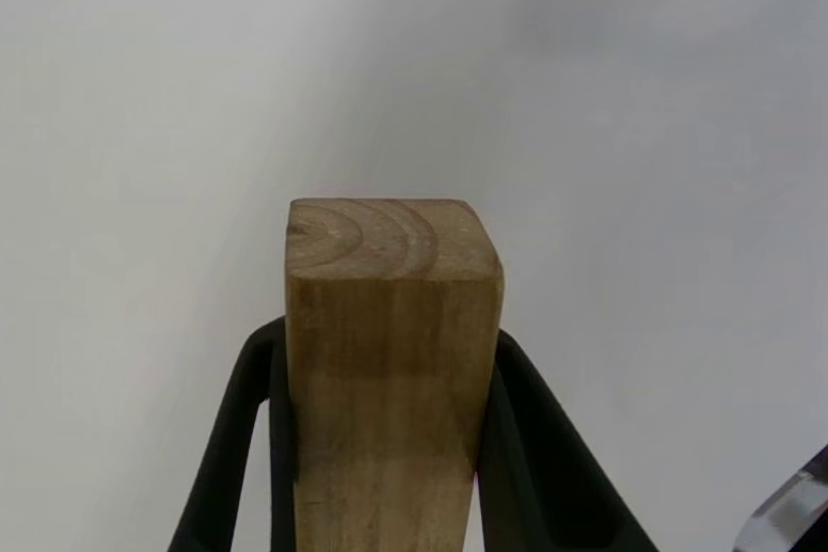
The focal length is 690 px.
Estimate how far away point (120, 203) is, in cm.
22.9
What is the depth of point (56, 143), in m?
0.22
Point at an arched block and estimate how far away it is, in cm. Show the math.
Position in the image: (387, 383)
Opposite edges: (290, 391), (488, 391)
Apparent size = 488 - 290 = 198 px
True size ≈ 3.0 cm
Depth = focal length × true size / apparent size = 690 × 3.0 / 198 = 10.5 cm
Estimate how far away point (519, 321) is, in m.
0.24
